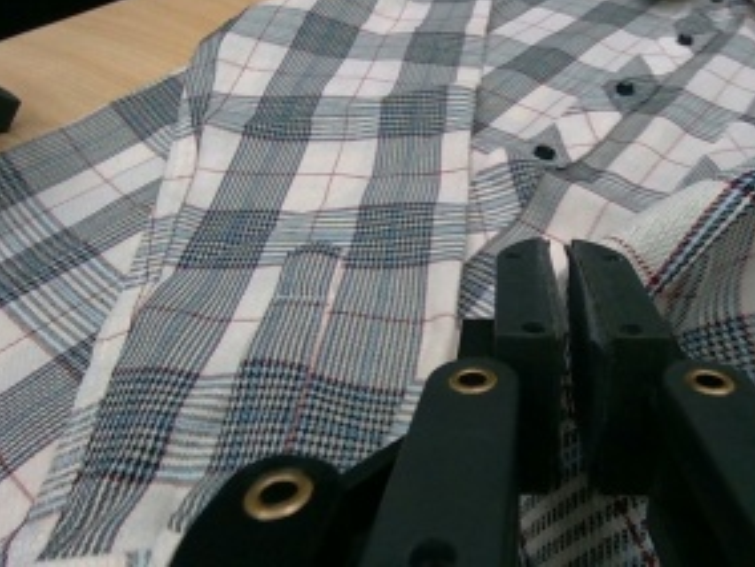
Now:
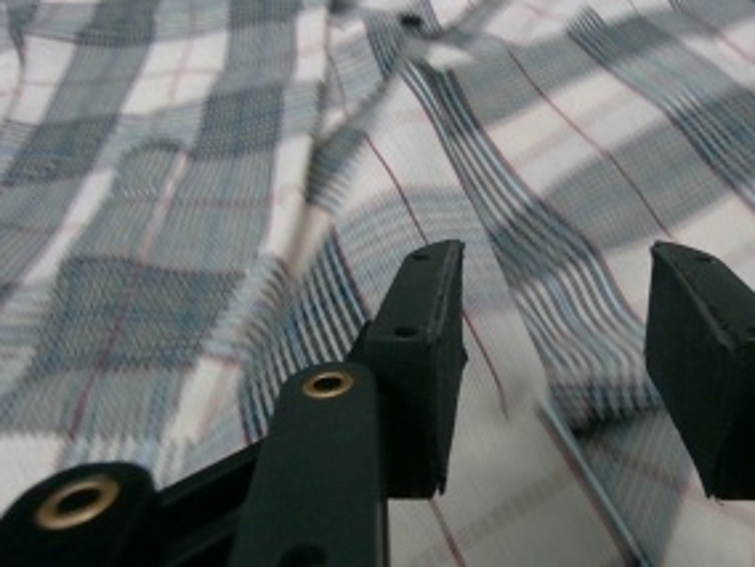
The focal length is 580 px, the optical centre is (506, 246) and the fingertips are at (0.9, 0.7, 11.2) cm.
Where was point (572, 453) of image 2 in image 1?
out of view
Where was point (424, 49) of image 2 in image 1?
[557, 182]
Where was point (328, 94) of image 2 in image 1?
[472, 218]
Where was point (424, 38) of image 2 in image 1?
[556, 170]
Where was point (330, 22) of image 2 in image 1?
[473, 145]
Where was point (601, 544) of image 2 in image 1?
out of view
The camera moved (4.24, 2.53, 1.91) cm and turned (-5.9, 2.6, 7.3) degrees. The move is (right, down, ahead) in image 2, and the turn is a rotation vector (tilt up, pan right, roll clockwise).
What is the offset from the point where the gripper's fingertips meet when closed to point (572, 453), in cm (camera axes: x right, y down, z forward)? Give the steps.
In image 1: out of view, so can't triangulate
Depth by eye: about 14.3 cm
Right of the camera = (x - centre x) * depth / focal length = (572 - 506) * 14.3 / 580 = 1.6 cm
Down from the camera = (y - centre y) * depth / focal length = (453 - 246) * 14.3 / 580 = 5.1 cm
Offset = (right, down, depth) - fingertips = (1.6, 5.1, 14.3) - (0.9, 0.7, 11.2) = (0.7, 4.4, 3.1) cm
Between the fingers? no
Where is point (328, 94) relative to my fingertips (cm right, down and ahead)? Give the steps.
In image 1: (472, 218)
Lens distortion: small
Without the rotation = (472, 218) rotated by (5.9, -2.6, -7.3) degrees = (438, 164)
Shift in x = 438 - 328 = 110 px
Pixels from centre = 438 - 506 = -68 px
Depth = (focal length * move right - pixels from centre * move ahead) / shift = (580 * 4.24 - (-68) * 1.91) / 110 = (2459.2 - (-129.88)) / 110 = 2589.08 / 110 = 23.5 cm
Right of the camera = (x - centre x) * depth / focal length = (328 - 506) * 23.5 / 580 = -7.2 cm
Down from the camera = (y - centre y) * depth / focal length = (94 - 246) * 23.5 / 580 = -6.2 cm
Offset = (right, down, depth) - fingertips = (-7.2, -6.2, 23.5) - (0.9, 0.7, 11.2) = (-8.1, -6.9, 12.3) cm
Between the fingers? no
